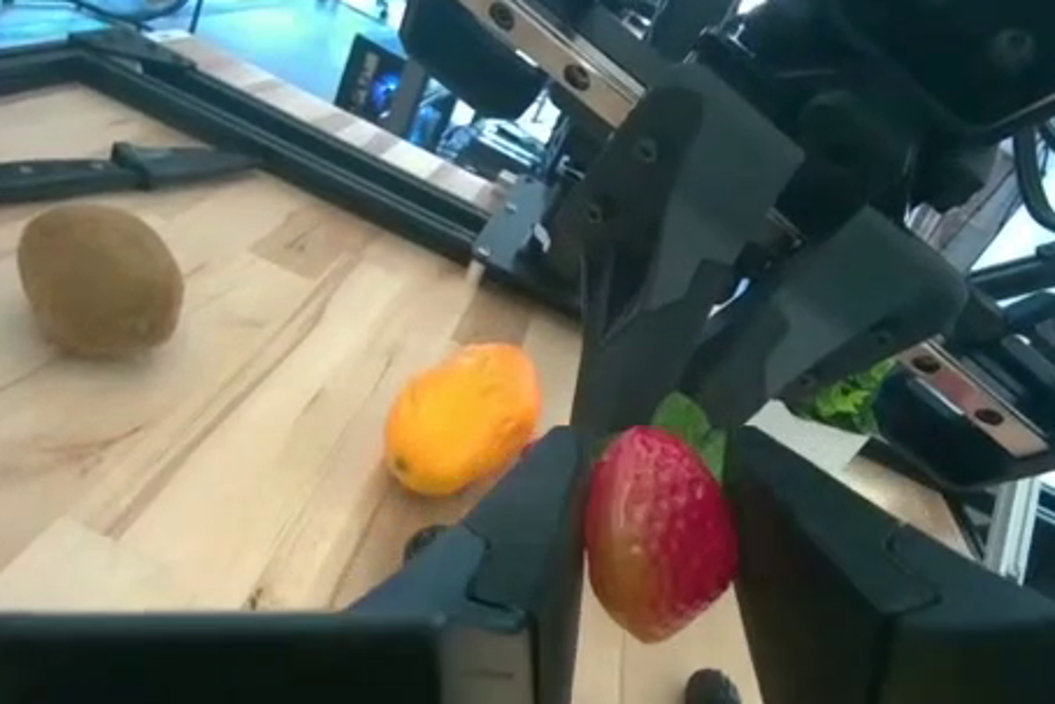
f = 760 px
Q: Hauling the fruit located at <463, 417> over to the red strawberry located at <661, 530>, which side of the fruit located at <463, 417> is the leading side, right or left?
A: Right
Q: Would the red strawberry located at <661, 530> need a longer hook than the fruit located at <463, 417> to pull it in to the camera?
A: No
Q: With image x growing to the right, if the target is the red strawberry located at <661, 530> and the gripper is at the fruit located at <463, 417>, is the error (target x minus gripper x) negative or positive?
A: Positive
